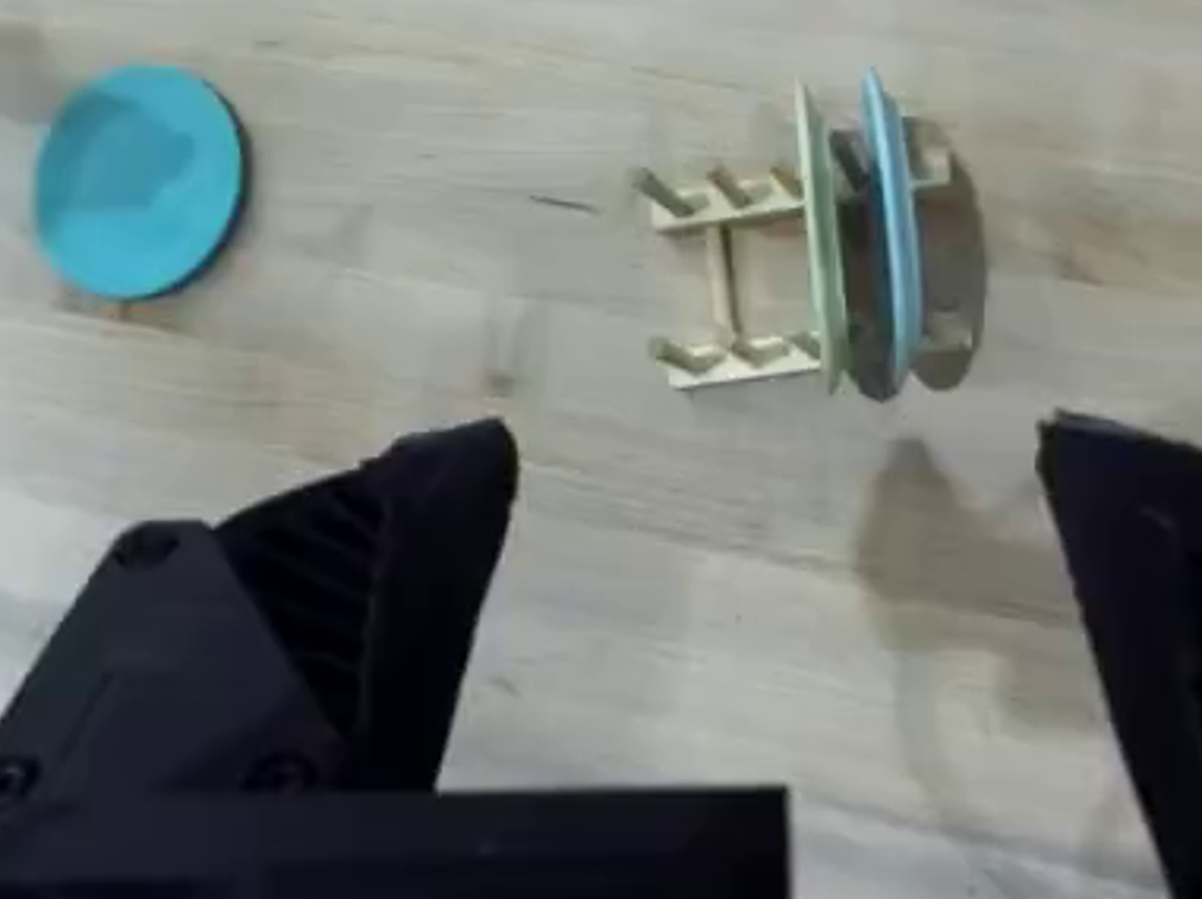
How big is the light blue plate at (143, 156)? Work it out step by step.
Real span: about 11.5 cm
Opposite edges: (140, 67), (140, 298)
Span in the image = 298 - 67 = 231 px
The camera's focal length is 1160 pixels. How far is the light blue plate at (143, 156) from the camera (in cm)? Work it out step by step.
Distance = focal length * real span / span in the image = 1160 * 11.5 / 231 = 57.7 cm
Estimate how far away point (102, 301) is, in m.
0.559
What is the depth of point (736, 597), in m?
0.479
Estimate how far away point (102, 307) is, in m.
0.559
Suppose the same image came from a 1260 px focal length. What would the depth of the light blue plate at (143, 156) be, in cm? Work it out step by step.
Distance = focal length * real span / span in the image = 1260 * 11.5 / 231 = 62.7 cm
